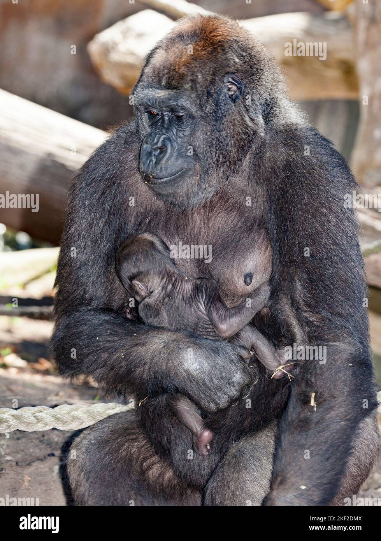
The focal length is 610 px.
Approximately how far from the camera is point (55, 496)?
4477 millimetres

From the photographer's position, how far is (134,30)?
862 centimetres

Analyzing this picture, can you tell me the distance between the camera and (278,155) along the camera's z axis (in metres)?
3.36

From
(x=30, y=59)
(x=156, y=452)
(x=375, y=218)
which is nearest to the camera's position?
(x=156, y=452)

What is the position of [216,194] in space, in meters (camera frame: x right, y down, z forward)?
(0.16, -0.46, 3.64)

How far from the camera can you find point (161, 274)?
12.0ft

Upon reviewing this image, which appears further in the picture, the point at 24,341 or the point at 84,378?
the point at 24,341

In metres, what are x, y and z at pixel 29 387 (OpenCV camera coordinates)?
(-1.67, 1.21, 6.27)

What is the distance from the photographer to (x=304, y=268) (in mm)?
3172

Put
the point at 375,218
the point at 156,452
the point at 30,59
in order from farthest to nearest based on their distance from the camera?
1. the point at 30,59
2. the point at 375,218
3. the point at 156,452

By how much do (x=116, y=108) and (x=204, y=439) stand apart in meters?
15.0

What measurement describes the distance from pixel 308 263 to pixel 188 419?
1130 mm

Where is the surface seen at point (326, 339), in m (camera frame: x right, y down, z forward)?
(0.69, 0.35, 3.07)

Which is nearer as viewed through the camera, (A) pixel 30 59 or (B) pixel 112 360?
(B) pixel 112 360

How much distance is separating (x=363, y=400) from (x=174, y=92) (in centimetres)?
192

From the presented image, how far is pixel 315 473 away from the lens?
2.90 metres

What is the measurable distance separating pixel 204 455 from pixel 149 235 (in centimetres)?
135

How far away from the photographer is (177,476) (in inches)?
144

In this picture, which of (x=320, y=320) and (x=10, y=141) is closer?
(x=320, y=320)

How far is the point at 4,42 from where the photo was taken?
16.0m

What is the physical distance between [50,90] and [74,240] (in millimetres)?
14093

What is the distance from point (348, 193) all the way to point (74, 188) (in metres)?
1.74

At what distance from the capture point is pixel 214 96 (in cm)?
338
